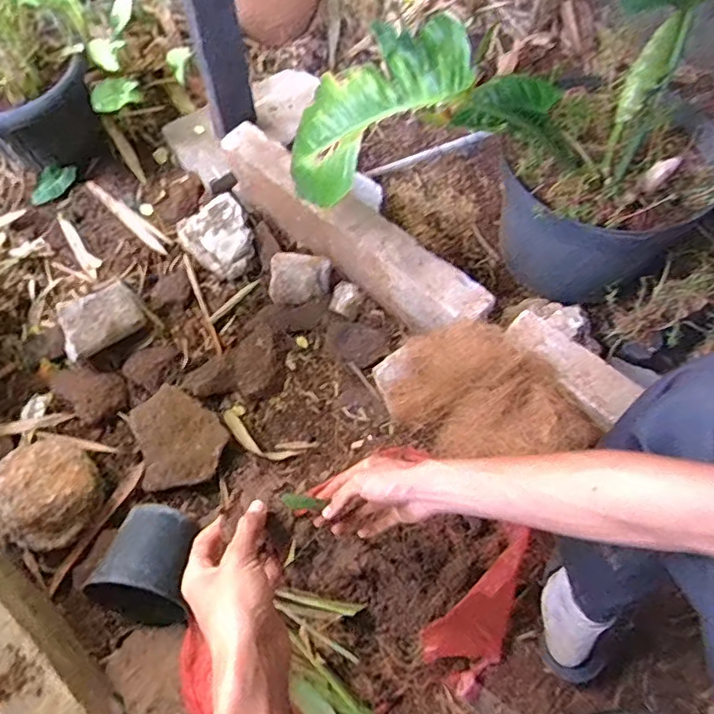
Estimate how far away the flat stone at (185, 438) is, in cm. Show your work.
Edges: (167, 384), (167, 490)
True size ≈ 17.7 cm
Size in pixels = 490 − 384 = 106 px
Focal length ≈ 580 px
Distance = focal length × true size / size in pixels = 580 × 17.7 / 106 = 96.8 cm
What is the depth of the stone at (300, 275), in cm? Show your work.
Edges: (269, 279), (331, 278)
True size ≈ 11.5 cm
Size in pixels = √((331 − 269)² + (279 − 278)²) = 62 px
Distance = focal length × true size / size in pixels = 580 × 11.5 / 62 = 107.6 cm
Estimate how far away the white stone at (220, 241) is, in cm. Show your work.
Edges: (199, 209), (244, 274)
True size ≈ 15.4 cm
Size in pixels = √((244 − 199)² + (274 − 209)²) = 79 px
Distance = focal length × true size / size in pixels = 580 × 15.4 / 79 = 113.1 cm
